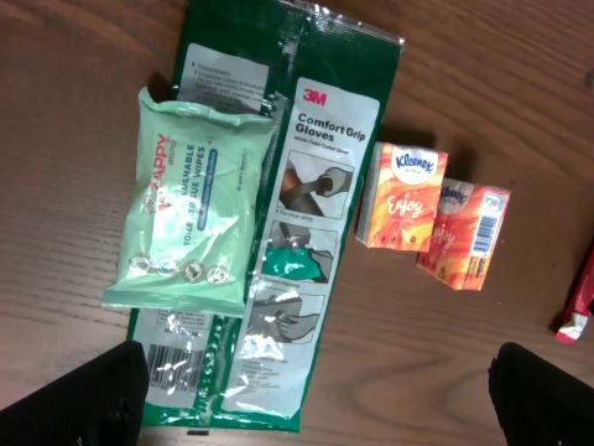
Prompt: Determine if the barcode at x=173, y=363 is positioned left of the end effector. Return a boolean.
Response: True

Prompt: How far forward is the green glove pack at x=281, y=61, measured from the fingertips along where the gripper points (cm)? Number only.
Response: 20.2

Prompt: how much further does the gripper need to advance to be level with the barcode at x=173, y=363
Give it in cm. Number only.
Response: 13.3

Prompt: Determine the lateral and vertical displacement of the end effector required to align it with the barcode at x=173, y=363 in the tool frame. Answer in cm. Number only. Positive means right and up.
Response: [-9.7, -13.4]

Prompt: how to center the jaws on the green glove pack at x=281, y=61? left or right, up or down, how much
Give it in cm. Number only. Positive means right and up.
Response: [-2.2, 5.3]

